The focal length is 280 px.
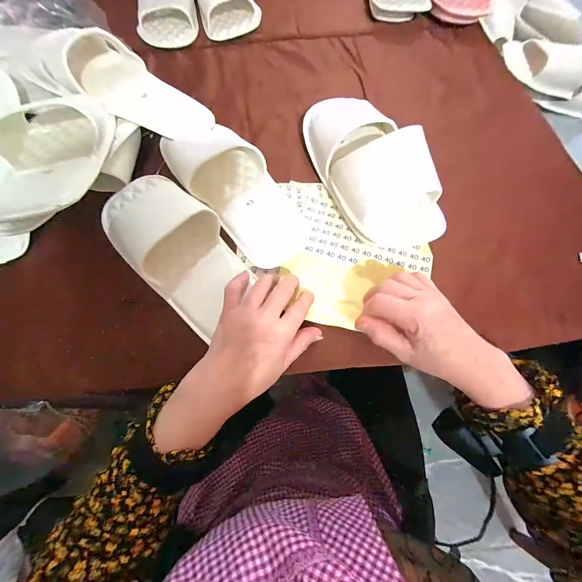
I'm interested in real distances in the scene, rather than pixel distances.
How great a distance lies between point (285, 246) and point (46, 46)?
14.61 inches

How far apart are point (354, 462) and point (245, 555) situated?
0.861ft

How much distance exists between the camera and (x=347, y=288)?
0.327m

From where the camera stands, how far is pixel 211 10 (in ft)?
1.691

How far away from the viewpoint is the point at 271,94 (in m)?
0.456

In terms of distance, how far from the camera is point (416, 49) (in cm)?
49.3

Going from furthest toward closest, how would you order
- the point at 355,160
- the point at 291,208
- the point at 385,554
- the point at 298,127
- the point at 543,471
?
the point at 298,127 > the point at 291,208 > the point at 355,160 > the point at 543,471 > the point at 385,554

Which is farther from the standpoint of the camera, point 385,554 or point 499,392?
point 499,392

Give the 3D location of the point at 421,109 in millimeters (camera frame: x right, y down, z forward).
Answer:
(204, -284, 434)

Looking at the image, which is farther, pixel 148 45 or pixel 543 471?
pixel 148 45

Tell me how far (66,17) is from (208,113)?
28.3 centimetres

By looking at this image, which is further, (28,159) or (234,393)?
(28,159)

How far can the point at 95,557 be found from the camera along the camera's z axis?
21.8cm

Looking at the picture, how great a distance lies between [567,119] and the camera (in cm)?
57.4

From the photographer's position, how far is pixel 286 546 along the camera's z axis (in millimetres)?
211

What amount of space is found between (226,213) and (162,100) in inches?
8.10

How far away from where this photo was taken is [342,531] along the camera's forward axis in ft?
0.782

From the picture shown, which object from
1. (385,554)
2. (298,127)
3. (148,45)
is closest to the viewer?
(385,554)

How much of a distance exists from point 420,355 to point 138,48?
663mm

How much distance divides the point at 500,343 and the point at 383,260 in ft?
0.526

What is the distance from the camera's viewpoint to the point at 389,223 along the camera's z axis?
337 millimetres

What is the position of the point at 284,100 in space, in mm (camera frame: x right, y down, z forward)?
(-11, -311, 452)

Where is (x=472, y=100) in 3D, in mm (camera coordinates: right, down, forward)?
(283, -298, 434)
